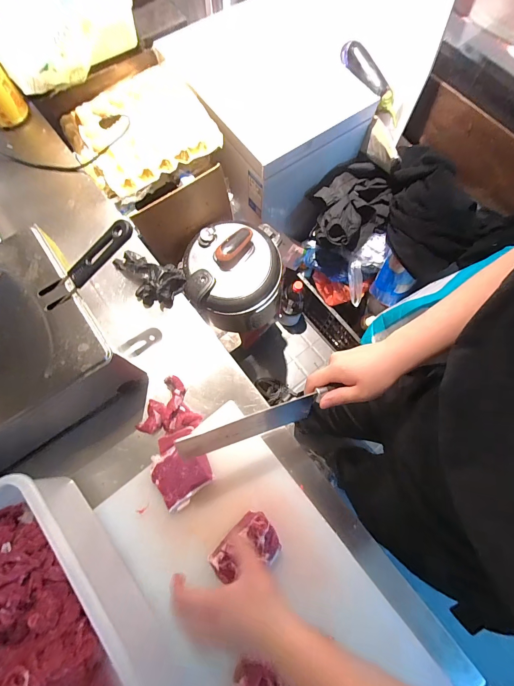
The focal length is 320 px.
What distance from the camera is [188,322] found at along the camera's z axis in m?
0.649

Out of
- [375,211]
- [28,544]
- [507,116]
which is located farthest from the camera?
[375,211]

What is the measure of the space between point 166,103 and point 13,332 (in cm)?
67.2

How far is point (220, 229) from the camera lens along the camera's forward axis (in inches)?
32.86

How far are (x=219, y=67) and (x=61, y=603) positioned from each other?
1.460 meters

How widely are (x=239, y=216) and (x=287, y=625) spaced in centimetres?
112.6

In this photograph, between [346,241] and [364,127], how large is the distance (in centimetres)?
29.6

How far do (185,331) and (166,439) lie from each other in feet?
0.702

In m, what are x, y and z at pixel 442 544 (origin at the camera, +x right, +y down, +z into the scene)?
(0.250, 0.271, 0.427)

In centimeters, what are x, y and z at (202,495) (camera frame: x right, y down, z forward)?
(-9.2, 25.8, 53.7)

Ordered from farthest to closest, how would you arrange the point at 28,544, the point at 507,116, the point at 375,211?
the point at 375,211 → the point at 507,116 → the point at 28,544

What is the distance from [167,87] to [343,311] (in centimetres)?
82.8

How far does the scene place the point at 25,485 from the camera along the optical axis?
0.423 m

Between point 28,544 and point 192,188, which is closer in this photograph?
point 28,544

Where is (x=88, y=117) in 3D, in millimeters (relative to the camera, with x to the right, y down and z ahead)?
(-410, -547, 770)

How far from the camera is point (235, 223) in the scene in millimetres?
846

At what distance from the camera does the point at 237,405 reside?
578 mm

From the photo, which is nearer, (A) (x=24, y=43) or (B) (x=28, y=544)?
(B) (x=28, y=544)

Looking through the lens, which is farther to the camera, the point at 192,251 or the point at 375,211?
the point at 375,211

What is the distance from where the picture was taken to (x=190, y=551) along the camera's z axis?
509 millimetres

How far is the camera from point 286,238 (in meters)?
1.066

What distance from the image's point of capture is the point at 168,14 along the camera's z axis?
856mm

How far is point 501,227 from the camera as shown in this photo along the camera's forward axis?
78.5cm
